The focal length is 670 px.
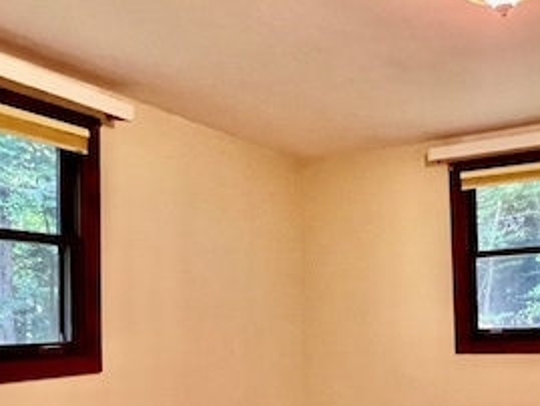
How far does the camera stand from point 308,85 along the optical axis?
286 centimetres

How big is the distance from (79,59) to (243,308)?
1.56 meters

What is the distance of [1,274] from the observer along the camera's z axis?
2549 mm

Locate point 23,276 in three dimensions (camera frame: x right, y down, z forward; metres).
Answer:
(-0.93, 0.29, 2.63)

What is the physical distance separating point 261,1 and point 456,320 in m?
2.10

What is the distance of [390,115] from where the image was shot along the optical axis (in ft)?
10.7

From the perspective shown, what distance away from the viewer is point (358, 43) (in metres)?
2.43

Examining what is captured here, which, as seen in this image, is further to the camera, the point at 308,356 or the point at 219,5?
the point at 308,356

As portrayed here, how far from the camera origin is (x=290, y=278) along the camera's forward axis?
399cm

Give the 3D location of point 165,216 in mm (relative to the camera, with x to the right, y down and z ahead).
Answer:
(-478, 74, 3209)

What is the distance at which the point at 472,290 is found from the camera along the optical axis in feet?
11.5

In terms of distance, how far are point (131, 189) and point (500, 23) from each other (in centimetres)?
168

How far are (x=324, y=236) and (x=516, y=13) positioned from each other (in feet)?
6.84

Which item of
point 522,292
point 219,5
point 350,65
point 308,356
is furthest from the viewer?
point 308,356

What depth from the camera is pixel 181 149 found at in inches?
132

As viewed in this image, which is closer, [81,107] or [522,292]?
[81,107]

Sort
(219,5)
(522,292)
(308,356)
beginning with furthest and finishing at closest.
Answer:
(308,356) → (522,292) → (219,5)

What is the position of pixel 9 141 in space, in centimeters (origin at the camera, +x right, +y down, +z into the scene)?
(-96, -21, 265)

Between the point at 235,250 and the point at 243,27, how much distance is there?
60.1 inches

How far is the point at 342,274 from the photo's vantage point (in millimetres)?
3928

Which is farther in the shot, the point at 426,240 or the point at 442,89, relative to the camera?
the point at 426,240

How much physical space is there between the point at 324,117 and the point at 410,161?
728 mm

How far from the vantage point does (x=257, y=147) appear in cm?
387
